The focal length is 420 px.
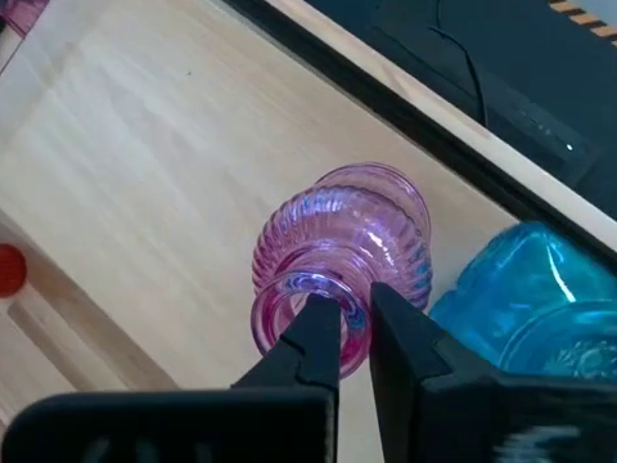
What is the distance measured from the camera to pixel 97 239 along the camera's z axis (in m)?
0.268

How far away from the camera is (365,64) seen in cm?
38.2

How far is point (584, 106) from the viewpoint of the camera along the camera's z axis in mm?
1084

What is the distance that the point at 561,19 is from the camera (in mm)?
1117

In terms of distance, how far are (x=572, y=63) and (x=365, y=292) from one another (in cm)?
130.1

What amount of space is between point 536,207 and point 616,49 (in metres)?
1.074

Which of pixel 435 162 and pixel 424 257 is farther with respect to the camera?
pixel 435 162

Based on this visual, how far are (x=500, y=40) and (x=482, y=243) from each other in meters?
1.156

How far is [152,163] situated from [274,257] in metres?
0.174

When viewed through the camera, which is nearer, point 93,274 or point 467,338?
point 467,338

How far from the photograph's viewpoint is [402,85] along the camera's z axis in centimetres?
37.5

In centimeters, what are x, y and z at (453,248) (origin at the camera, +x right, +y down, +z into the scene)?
(7.7, 0.9, 22.2)

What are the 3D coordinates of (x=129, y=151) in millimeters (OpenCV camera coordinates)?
(-115, -51, 267)

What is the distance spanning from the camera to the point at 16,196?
28.3 centimetres

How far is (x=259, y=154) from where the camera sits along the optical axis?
249 mm

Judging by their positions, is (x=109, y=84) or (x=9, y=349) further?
(x=9, y=349)

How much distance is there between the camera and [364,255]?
0.116m
